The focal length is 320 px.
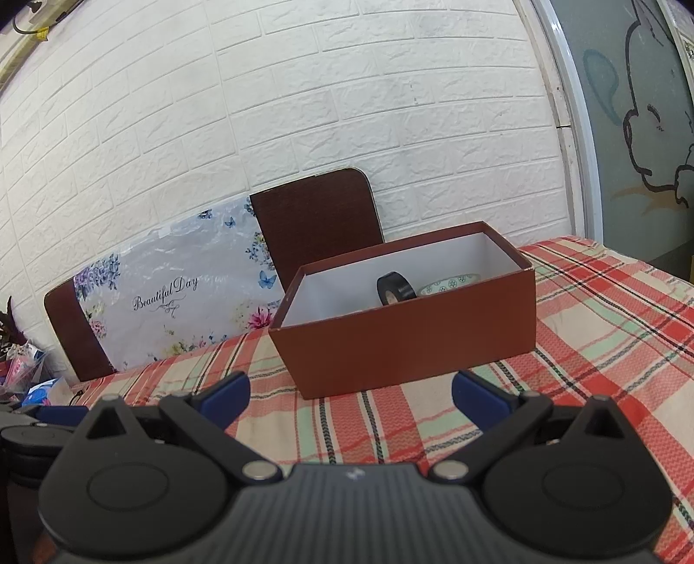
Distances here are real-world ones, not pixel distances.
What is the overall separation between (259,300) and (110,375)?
1.373ft

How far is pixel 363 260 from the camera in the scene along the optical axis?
0.462 metres

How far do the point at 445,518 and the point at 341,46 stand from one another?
25.64 inches

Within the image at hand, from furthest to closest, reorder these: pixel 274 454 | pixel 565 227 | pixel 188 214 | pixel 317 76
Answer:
1. pixel 565 227
2. pixel 188 214
3. pixel 317 76
4. pixel 274 454

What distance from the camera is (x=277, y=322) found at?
34.3 cm

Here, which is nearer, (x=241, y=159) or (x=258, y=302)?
(x=241, y=159)

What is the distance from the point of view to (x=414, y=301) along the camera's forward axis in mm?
291

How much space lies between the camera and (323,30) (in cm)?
44.2

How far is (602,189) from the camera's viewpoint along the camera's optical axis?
582 millimetres

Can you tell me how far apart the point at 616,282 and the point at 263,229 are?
22.83 inches

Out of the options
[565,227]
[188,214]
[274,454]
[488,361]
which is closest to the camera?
[274,454]

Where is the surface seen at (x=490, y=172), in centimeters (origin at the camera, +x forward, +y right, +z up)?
(57.1, 27.0, 25.7)

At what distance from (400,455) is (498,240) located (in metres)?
0.274

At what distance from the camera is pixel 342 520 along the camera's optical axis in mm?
43

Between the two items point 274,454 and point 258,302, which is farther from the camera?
point 258,302

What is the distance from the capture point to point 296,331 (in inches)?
12.42

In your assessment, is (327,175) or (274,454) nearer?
(274,454)

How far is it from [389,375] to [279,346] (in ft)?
0.393

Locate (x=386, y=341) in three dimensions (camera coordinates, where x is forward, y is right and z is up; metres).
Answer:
(0.315, 0.030, -0.040)

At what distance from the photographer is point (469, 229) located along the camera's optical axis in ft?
1.414

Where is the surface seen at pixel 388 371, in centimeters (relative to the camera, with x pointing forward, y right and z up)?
(33.5, 3.5, -7.4)

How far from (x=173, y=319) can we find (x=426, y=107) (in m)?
0.633

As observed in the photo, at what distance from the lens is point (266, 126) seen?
49.9cm
